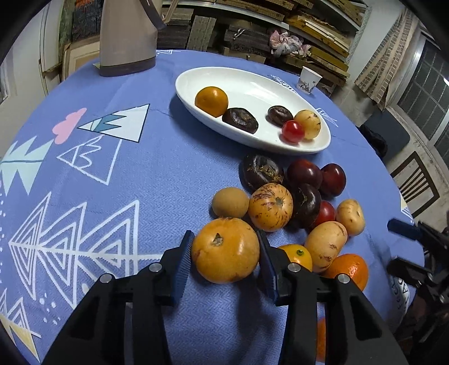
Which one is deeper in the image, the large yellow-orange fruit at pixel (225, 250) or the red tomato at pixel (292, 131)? red tomato
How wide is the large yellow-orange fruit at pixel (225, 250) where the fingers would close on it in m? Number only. 0.042
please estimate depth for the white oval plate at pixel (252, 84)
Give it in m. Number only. 0.313
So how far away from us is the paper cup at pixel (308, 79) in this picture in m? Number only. 0.417
